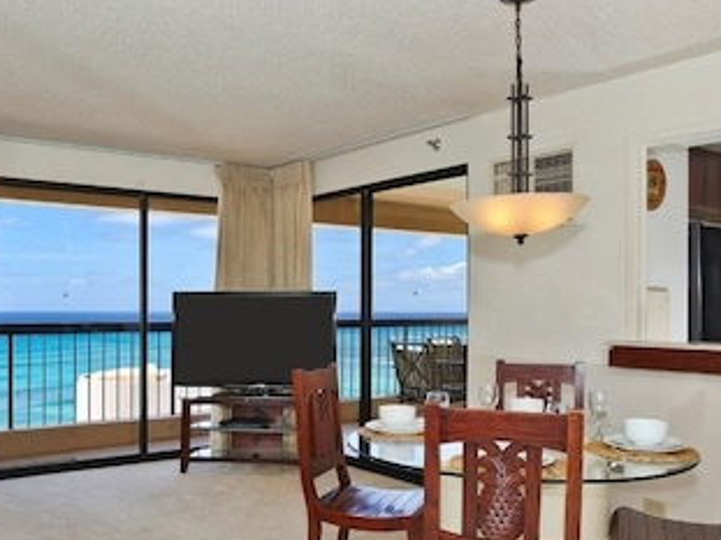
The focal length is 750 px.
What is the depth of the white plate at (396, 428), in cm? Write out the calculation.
Edge pixels: (362, 427), (424, 425)
True size ~ 23.6 cm
Apparent size = sqrt((424 - 362)**2 + (427 - 425)**2) = 62 px
Depth = focal length * true size / apparent size = 750 * 23.6 / 62 = 285.5 cm
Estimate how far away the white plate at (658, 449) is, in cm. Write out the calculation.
Edge pixels: (603, 443), (690, 446)
True size ~ 30.3 cm
Apparent size = sqrt((690 - 603)**2 + (446 - 443)**2) = 87 px
Depth = focal length * true size / apparent size = 750 * 30.3 / 87 = 261.2 cm
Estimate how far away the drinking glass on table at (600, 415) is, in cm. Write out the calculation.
Edge pixels: (599, 390), (599, 440)
True size ~ 18.3 cm
Apparent size = 440 - 390 = 50 px
Depth = focal length * true size / apparent size = 750 * 18.3 / 50 = 274.5 cm
